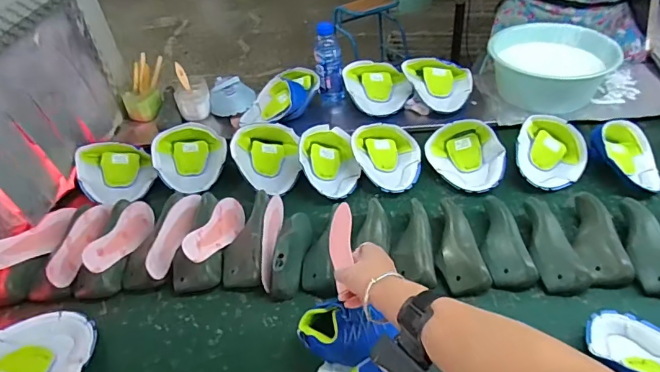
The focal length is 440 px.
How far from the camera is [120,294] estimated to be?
33.37 inches

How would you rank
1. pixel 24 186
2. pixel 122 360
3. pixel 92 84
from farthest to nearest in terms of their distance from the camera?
1. pixel 92 84
2. pixel 24 186
3. pixel 122 360

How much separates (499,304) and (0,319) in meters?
0.884

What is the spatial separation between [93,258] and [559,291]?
81.2cm

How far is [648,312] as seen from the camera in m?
0.686

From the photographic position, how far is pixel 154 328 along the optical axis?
0.772m

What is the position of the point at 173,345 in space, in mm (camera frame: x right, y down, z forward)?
(-257, 263, 747)

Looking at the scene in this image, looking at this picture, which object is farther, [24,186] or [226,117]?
[226,117]

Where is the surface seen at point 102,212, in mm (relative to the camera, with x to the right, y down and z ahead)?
(-478, 54, 954)

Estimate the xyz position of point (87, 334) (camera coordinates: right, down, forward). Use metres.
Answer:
(-0.406, 0.249, 0.767)

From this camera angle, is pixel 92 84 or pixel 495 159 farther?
pixel 92 84

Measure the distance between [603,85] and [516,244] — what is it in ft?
2.260

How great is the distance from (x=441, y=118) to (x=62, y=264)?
91.1 cm

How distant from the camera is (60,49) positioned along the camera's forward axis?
1003mm

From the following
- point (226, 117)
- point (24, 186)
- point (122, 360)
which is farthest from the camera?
point (226, 117)

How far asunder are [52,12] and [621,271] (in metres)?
1.237

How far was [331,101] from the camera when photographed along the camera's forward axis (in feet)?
4.151

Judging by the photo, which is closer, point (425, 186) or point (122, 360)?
point (122, 360)

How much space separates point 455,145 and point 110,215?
2.516 ft

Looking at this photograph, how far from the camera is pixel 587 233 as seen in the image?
0.767m

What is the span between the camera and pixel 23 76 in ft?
2.963

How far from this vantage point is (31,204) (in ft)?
2.919

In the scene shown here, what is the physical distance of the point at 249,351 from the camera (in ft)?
2.383
